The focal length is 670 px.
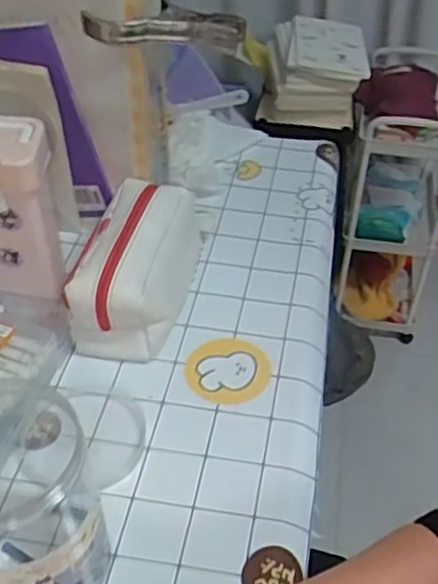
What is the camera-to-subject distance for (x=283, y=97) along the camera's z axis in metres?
1.387

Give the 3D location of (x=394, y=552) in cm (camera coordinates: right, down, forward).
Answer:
(11.3, 16.8, 41.5)

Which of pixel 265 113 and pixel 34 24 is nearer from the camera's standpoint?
pixel 34 24

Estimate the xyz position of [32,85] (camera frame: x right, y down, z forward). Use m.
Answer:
(-0.172, -0.190, 0.661)

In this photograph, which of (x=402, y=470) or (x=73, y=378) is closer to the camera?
(x=73, y=378)

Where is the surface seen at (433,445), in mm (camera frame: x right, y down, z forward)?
(575, 410, 1739)

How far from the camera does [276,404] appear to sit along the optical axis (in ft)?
1.985

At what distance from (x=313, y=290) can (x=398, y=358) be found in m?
1.112

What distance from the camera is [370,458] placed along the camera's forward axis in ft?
5.523

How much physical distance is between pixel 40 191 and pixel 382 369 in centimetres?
131.6

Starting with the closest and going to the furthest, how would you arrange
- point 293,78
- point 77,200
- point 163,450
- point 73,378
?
point 163,450 < point 73,378 < point 77,200 < point 293,78

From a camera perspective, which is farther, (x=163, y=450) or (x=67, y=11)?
(x=67, y=11)

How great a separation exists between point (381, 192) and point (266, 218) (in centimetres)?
93.8

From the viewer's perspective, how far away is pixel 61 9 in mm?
635

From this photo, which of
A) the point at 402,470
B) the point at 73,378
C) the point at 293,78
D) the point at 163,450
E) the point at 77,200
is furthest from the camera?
the point at 402,470

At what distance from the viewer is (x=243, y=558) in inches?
19.59

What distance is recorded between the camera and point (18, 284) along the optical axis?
671 millimetres

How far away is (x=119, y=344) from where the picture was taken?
63.7 cm

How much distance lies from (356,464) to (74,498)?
126.6 centimetres

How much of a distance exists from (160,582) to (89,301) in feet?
0.816

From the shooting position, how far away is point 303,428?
59.2 cm

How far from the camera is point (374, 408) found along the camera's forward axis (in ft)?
5.672

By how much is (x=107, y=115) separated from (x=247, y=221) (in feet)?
0.690
